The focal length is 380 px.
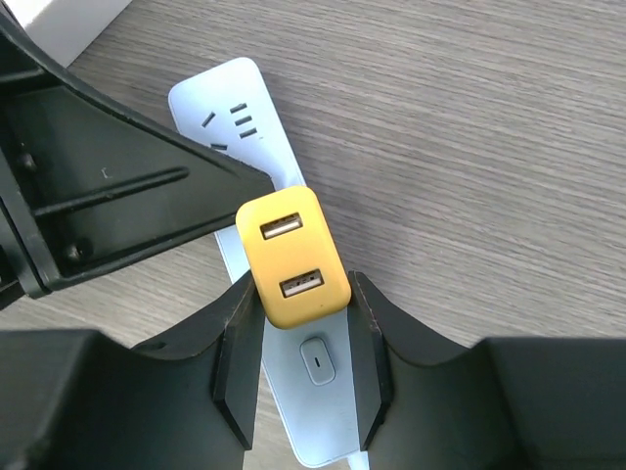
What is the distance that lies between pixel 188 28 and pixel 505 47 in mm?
163

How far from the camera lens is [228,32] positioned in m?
0.201

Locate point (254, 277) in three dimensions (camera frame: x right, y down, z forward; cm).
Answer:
(-1.9, 1.4, 12.4)

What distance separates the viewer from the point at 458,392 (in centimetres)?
4.3

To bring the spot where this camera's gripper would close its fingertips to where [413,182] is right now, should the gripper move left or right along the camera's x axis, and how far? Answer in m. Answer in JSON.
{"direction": "right", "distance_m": 0.051}

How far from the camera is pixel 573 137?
0.181 meters

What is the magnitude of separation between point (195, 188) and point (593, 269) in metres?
0.181

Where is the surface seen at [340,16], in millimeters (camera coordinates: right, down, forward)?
(14, -112, 195)

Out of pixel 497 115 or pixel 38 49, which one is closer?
pixel 38 49

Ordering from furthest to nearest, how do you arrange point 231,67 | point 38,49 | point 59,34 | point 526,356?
point 59,34, point 231,67, point 38,49, point 526,356

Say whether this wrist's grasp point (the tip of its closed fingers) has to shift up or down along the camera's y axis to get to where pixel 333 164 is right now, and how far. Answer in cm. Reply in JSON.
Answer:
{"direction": "up", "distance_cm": 5.3}

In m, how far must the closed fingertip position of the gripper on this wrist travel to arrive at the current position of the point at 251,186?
0.043

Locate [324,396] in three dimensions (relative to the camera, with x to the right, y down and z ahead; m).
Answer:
(0.004, 0.065, 0.154)

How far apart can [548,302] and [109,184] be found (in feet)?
0.633

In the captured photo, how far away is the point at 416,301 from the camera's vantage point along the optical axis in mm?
185

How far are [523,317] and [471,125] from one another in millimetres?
95

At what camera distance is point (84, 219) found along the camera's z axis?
127 millimetres

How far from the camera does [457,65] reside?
0.617ft

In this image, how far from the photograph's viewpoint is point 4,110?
115 mm

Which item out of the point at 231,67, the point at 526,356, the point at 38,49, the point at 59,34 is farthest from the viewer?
the point at 59,34

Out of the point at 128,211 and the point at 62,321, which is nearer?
the point at 128,211

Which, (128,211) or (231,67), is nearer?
(128,211)

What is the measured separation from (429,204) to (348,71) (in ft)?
0.257

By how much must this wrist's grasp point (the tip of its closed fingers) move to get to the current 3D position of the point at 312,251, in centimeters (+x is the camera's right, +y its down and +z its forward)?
(0.2, -1.3, -2.6)

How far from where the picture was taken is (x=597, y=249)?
0.582ft

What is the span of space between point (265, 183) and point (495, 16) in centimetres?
14.4

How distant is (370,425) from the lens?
0.285 ft
